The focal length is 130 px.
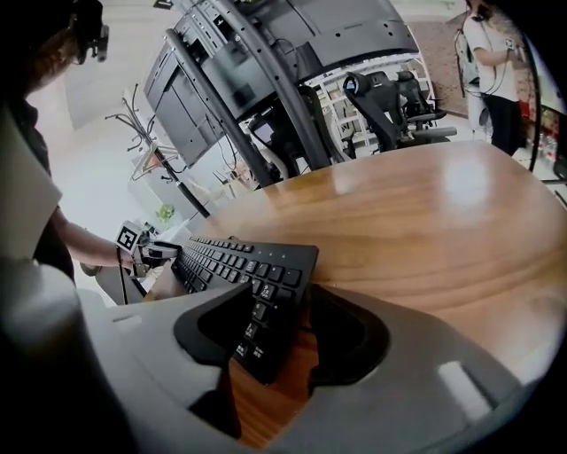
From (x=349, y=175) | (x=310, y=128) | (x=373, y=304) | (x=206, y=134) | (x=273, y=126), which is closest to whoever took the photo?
(x=373, y=304)

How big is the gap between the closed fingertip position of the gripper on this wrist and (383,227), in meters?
0.14

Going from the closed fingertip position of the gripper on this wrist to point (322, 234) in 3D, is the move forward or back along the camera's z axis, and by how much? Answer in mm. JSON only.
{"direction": "forward", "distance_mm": 85}

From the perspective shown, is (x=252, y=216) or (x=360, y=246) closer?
(x=360, y=246)

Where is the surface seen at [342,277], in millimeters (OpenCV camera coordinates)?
(61, 56, 132)

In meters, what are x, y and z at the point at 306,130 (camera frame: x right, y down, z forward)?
(0.057, -0.257, 0.319)

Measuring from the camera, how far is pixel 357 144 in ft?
7.43

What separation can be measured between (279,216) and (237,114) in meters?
0.42

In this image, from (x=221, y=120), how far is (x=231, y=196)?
1.69 meters

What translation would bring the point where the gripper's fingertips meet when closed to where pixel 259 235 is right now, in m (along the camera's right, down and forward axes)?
(-0.047, -0.032, 0.168)

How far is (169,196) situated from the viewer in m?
1.05

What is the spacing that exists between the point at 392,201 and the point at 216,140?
0.68 meters

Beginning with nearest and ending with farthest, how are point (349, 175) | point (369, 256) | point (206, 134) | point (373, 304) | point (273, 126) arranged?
point (373, 304)
point (369, 256)
point (349, 175)
point (206, 134)
point (273, 126)

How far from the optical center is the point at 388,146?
2.268 feet

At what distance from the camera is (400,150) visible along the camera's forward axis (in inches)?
9.26

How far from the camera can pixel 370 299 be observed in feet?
0.20

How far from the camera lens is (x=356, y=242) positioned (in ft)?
0.50

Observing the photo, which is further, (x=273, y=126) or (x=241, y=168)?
(x=241, y=168)

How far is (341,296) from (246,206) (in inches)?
16.60

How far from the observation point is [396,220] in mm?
142

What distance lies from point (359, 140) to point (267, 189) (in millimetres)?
2742

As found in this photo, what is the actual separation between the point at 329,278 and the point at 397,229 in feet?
0.33

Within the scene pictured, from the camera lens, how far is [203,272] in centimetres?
15.6

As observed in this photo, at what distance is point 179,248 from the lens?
351mm

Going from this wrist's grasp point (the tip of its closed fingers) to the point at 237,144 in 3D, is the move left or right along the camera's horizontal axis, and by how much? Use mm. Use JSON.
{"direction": "left", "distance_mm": 148}

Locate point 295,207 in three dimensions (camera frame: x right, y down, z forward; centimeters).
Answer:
(2.2, -3.6, 28.0)

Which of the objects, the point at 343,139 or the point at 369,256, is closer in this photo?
the point at 369,256
